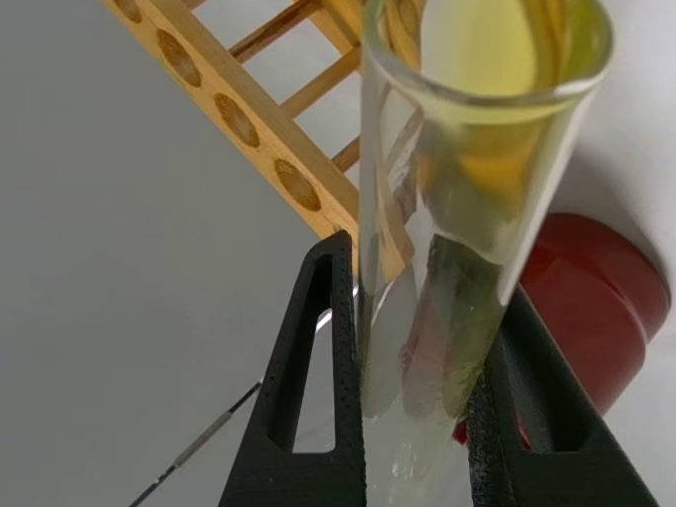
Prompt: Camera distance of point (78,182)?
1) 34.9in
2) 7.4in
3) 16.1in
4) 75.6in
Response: 3) 16.1in

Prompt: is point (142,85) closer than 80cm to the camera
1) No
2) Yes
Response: 2) Yes

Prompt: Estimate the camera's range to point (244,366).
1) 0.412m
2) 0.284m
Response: 1) 0.412m

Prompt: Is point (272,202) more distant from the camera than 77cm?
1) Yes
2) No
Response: 2) No

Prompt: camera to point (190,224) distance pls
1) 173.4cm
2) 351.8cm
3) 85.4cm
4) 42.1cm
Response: 4) 42.1cm

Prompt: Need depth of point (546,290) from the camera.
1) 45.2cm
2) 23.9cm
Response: 2) 23.9cm

